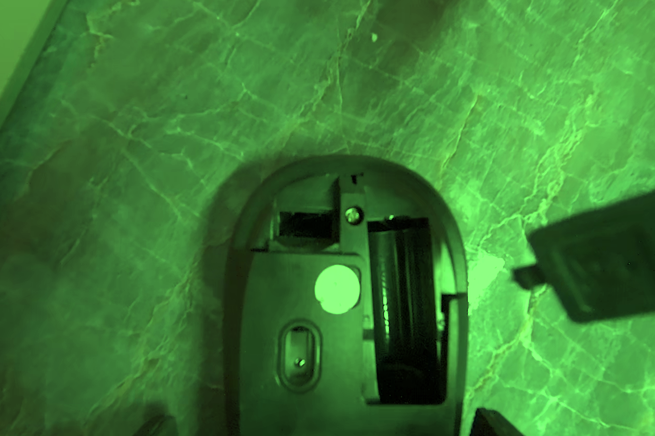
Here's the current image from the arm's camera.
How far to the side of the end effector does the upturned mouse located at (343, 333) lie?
Just about 0.4cm to the right.
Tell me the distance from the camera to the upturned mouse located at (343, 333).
About 7.7cm from the camera.
